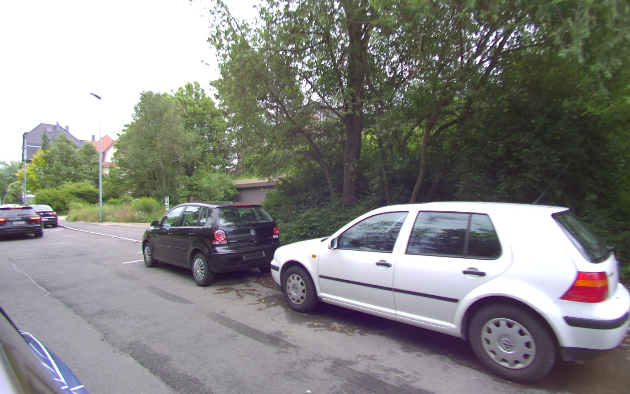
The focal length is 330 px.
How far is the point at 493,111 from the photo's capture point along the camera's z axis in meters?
6.11

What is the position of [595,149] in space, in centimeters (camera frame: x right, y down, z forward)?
(449, -70, 515)

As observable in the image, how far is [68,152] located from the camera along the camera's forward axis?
5006cm

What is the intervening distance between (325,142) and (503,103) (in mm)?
6554

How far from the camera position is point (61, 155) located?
48.1m

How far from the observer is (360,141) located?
8997 mm

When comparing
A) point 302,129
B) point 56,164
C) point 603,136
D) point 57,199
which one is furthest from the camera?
point 56,164

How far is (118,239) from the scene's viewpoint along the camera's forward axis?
1267 centimetres

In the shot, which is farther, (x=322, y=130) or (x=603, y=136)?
(x=322, y=130)

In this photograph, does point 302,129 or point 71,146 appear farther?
point 71,146

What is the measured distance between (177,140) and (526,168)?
23.0 meters

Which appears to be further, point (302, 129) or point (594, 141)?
point (302, 129)

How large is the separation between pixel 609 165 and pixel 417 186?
3.30 meters

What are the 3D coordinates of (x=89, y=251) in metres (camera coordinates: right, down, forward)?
(-6.46, 1.60, 9.61)

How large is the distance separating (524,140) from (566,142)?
1.98 feet

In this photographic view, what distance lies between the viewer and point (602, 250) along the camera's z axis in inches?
93.9

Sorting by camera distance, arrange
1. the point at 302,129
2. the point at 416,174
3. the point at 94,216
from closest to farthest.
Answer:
1. the point at 416,174
2. the point at 302,129
3. the point at 94,216

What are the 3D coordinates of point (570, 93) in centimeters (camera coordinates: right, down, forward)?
(447, -171, 561)

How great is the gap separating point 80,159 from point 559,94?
58268mm

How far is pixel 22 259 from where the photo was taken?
855 centimetres

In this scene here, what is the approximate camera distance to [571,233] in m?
2.55

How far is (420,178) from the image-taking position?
7.42 metres

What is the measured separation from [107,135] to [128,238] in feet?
264
